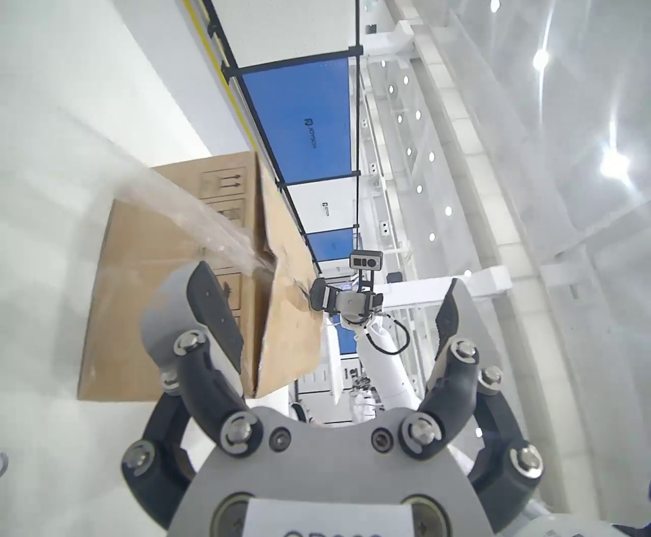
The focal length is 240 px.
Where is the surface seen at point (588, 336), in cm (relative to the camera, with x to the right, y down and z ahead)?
(454.1, 121.3, 397.4)

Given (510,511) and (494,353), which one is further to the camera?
(494,353)

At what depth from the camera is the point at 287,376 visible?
0.271 meters

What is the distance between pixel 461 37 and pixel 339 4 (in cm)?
550.7

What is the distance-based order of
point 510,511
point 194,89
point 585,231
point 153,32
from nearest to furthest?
point 510,511 < point 153,32 < point 194,89 < point 585,231

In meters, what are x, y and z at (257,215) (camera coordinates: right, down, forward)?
(-0.076, -0.054, 0.245)

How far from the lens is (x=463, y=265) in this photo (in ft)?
19.197

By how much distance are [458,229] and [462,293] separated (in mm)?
6531

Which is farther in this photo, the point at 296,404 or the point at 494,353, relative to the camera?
the point at 296,404

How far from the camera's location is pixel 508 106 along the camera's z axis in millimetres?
4556

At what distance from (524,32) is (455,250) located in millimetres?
4352

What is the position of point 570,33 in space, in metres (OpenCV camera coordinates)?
(3.740, -3.698, 3.145)

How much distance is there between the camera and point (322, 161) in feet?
9.843

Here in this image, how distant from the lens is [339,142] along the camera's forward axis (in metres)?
2.771

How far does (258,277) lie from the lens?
0.736ft

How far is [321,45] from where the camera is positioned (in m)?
1.869

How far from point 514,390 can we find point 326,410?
14.988 ft

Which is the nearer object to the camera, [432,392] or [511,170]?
[432,392]

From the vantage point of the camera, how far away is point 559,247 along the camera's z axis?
14.269 feet

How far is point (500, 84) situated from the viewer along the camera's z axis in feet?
15.071

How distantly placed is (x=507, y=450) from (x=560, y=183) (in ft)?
19.394

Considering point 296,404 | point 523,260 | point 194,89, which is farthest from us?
point 523,260

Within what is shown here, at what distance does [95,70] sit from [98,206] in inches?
5.97
